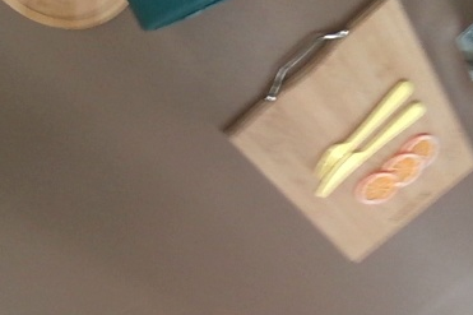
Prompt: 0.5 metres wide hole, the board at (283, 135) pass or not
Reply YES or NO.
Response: YES.

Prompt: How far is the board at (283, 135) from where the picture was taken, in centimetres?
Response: About 58.7 centimetres.

